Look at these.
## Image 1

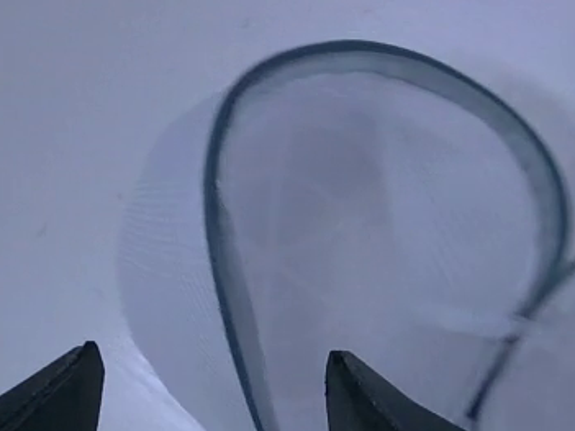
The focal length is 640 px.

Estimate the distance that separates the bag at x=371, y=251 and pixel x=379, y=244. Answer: 5mm
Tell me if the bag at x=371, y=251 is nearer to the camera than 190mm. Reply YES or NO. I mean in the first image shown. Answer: NO
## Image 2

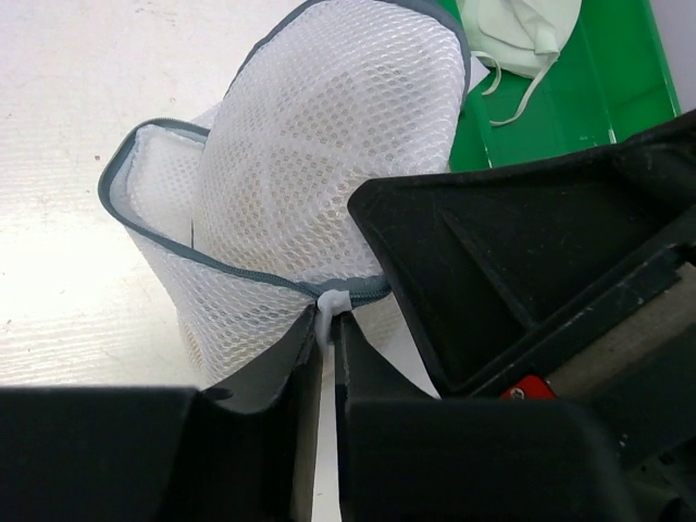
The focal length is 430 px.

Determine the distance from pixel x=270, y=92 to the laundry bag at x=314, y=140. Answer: 39mm
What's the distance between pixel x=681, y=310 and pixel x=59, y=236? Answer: 300mm
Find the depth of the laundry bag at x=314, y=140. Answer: 157mm
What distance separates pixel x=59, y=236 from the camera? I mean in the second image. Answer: 258mm
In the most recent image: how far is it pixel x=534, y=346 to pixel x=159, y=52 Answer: 317mm
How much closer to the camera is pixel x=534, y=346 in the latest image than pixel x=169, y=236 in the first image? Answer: 274mm
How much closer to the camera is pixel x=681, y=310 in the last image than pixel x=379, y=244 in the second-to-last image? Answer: 265mm
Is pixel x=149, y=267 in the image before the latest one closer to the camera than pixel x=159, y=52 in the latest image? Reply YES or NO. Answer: NO
